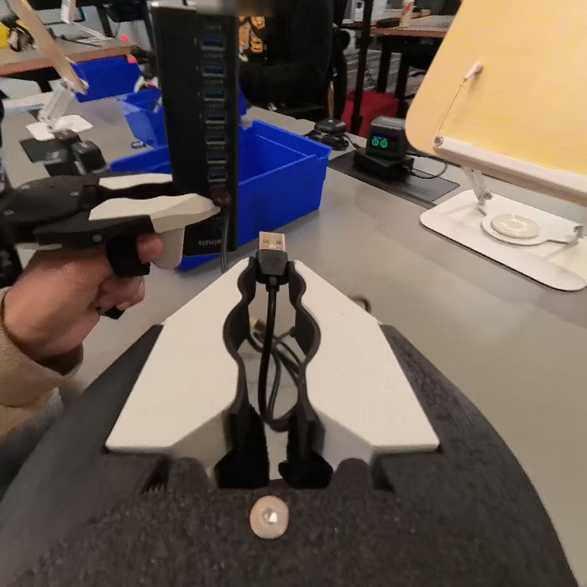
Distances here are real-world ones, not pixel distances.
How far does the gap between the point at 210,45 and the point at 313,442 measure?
230mm

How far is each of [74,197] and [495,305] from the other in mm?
442

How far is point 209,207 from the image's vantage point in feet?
0.805

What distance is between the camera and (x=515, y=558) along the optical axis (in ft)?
0.165

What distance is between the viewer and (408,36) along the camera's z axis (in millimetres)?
2362

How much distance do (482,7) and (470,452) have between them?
0.536m

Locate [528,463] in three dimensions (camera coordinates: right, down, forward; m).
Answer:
(0.187, 0.137, 0.271)

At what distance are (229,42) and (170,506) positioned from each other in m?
0.242

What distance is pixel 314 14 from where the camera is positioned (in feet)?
3.652

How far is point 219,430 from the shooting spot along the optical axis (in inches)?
2.66

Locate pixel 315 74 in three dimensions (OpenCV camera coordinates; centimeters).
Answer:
(7.3, -80.5, 119.7)

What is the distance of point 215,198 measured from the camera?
0.788 feet

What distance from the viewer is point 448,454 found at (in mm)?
64

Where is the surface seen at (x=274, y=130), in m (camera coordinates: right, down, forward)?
(-0.039, -0.292, 0.579)

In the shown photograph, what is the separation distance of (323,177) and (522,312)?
1.084 feet

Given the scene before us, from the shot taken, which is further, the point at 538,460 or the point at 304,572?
the point at 538,460

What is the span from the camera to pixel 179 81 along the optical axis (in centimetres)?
20.1

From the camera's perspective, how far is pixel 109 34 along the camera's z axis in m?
2.967

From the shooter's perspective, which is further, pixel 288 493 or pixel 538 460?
pixel 538 460

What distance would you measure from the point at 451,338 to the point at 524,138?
236mm
